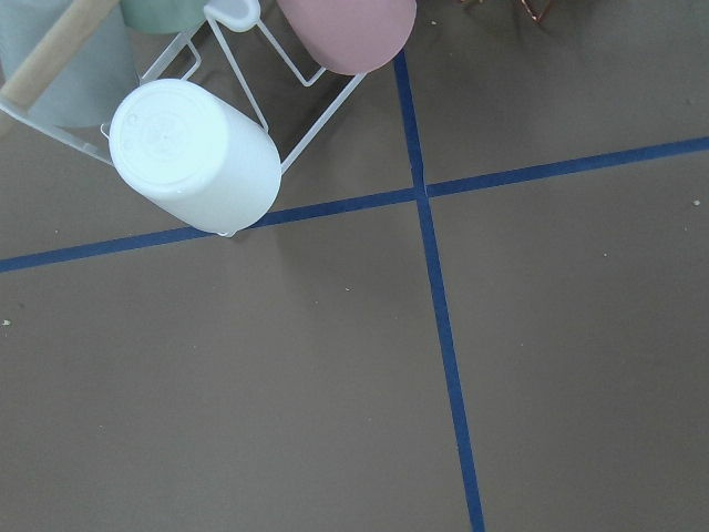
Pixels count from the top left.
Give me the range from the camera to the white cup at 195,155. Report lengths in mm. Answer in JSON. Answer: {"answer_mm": 238}
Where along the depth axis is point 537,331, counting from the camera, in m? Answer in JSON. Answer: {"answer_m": 0.385}
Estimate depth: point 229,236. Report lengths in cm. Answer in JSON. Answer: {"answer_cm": 40.2}
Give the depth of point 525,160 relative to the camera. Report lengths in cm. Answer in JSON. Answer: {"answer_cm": 38.9}
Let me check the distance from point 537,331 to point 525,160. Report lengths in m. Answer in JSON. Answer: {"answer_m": 0.130}
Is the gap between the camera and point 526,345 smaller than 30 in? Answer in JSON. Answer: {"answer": true}
